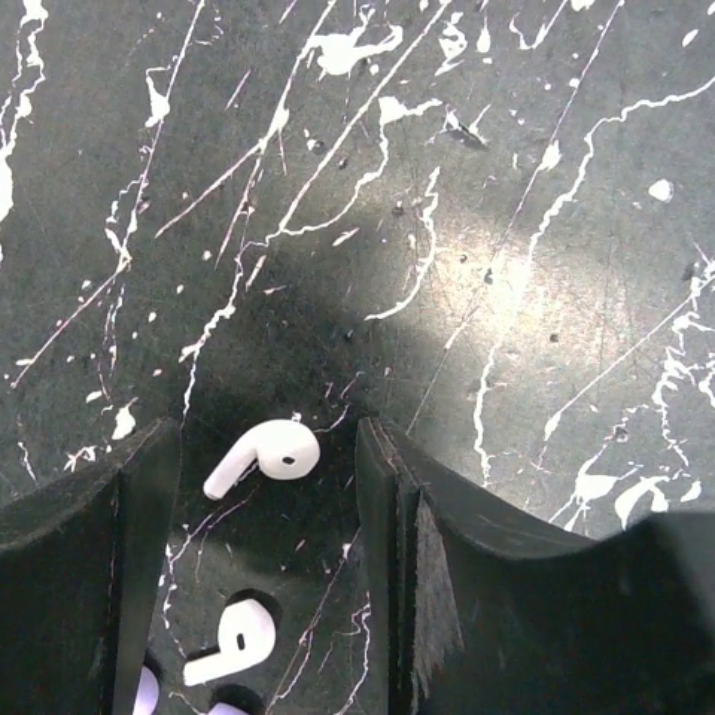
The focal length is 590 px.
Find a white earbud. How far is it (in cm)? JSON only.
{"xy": [283, 446], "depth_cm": 14.6}
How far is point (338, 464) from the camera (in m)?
0.15
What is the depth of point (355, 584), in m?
0.16
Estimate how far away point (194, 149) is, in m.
0.15
